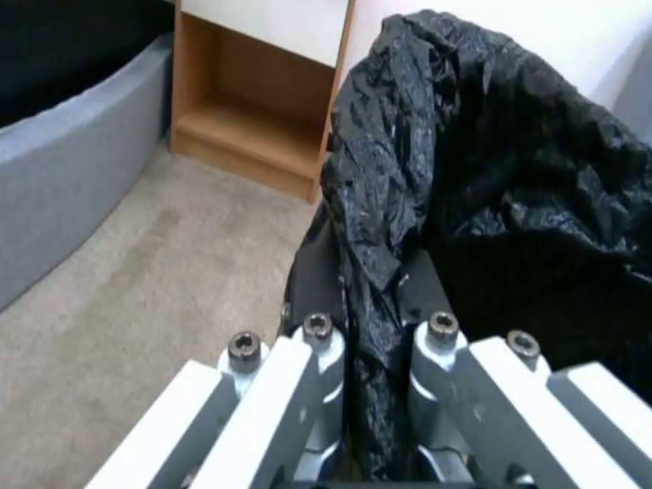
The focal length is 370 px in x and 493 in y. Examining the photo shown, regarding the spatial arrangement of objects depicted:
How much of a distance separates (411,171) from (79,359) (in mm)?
573

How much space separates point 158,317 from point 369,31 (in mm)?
875

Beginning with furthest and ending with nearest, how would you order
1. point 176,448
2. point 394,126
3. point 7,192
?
point 7,192, point 394,126, point 176,448

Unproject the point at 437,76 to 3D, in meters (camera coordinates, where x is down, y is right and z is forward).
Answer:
(-0.051, 0.045, 0.147)

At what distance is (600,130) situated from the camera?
17.5 centimetres

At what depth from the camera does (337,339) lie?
9.4cm

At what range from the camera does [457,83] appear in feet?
0.497

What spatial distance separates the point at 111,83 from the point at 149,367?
0.437m

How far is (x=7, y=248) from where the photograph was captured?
51.7 centimetres

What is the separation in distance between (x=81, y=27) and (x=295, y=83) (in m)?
0.645

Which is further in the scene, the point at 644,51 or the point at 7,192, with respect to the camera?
the point at 644,51

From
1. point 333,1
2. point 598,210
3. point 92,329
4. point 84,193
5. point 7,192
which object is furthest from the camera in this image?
point 333,1

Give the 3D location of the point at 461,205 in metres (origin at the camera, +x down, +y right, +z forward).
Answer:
(-0.014, 0.066, 0.179)

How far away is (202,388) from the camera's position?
7.9 cm

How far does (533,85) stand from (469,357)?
4.91 inches

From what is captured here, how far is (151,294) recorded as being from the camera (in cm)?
63.9

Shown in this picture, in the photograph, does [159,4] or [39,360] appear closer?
[39,360]

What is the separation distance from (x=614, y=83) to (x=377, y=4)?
0.734 m

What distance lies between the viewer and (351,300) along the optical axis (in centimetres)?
10.2

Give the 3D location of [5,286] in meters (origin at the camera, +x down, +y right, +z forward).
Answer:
(0.046, -0.468, 0.528)

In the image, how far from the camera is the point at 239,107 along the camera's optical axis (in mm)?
1128

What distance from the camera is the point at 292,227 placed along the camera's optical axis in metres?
0.896
